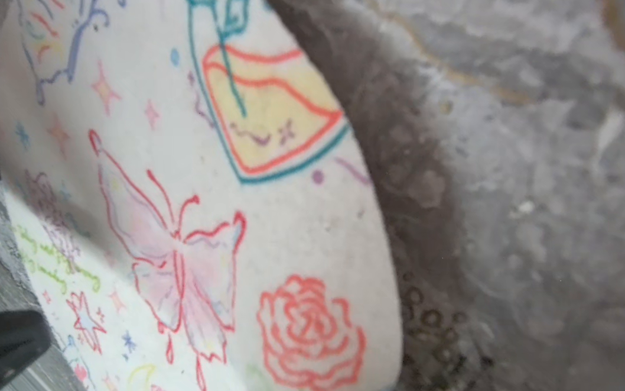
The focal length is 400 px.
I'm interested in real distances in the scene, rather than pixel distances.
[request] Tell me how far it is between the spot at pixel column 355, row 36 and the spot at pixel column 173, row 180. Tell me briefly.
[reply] Close to 5.0 cm.
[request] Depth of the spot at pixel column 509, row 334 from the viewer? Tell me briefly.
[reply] Somewhere near 6.9 cm.
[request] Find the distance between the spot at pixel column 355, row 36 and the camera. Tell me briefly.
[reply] Looks like 6.6 cm.
